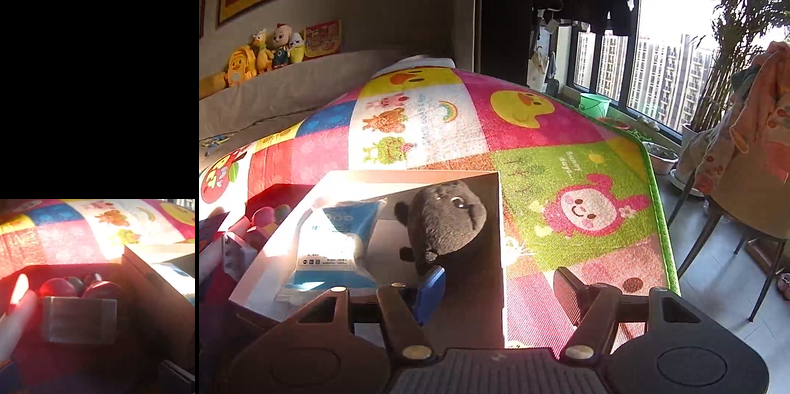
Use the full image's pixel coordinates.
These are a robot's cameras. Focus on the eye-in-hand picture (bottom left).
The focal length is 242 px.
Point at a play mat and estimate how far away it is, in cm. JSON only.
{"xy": [72, 242], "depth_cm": 40.5}
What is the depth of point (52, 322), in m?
0.25
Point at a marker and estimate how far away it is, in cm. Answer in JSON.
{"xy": [10, 330], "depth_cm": 23.2}
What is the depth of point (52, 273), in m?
0.38
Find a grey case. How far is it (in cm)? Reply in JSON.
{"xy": [78, 319], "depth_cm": 24.7}
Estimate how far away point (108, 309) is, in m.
0.24
